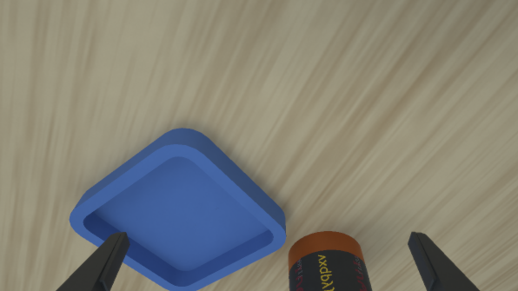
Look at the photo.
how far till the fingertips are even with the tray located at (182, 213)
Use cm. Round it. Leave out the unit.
8

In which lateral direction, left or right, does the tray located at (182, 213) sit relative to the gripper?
left

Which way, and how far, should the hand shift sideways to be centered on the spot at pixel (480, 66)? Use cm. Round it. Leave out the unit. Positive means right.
10

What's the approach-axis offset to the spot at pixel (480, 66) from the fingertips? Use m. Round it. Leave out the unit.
0.08

